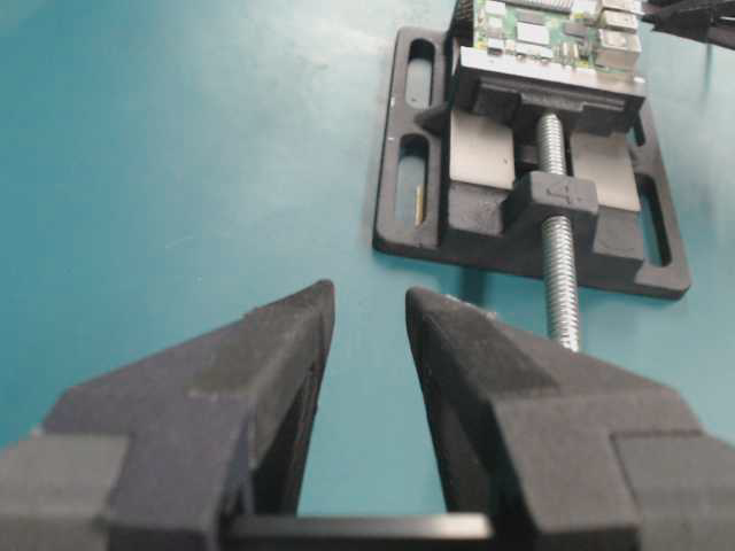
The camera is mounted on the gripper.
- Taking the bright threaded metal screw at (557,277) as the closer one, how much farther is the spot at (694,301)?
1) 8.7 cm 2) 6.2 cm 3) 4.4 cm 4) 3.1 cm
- 2
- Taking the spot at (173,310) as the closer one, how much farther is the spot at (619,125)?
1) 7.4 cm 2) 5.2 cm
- 1
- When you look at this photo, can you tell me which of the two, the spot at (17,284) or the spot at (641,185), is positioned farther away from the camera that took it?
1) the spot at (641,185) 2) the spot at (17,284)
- 1
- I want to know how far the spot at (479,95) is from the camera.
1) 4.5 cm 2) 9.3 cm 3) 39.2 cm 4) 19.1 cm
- 3
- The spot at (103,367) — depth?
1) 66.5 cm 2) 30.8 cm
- 2
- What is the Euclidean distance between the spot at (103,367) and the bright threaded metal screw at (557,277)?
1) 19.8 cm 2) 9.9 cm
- 1
